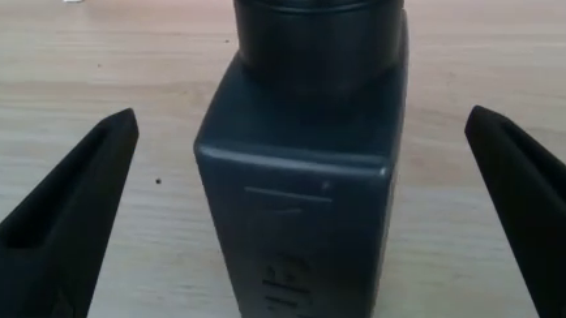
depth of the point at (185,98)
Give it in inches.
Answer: 9.3 inches
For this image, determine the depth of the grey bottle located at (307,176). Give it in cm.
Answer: 6.9 centimetres
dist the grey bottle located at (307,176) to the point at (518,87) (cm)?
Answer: 20.3 centimetres
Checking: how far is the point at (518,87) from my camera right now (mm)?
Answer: 226 millimetres
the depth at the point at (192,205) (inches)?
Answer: 7.3 inches
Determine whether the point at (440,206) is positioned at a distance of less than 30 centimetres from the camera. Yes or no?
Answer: yes
